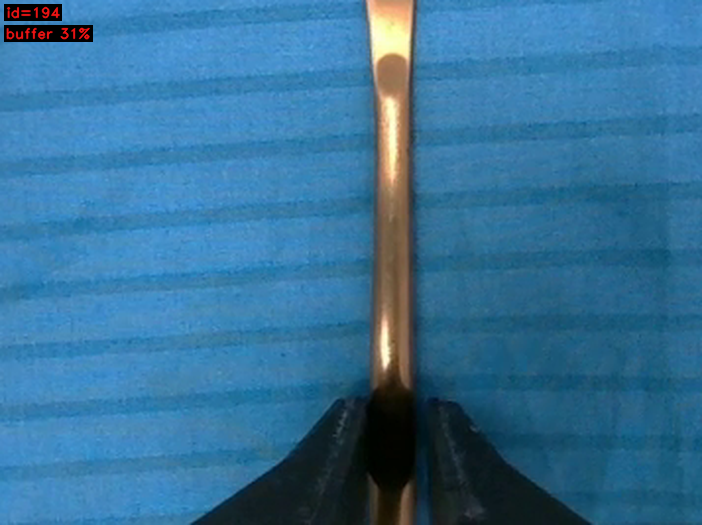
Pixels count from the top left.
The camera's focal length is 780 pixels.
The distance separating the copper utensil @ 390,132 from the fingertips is 5.3 centimeters.
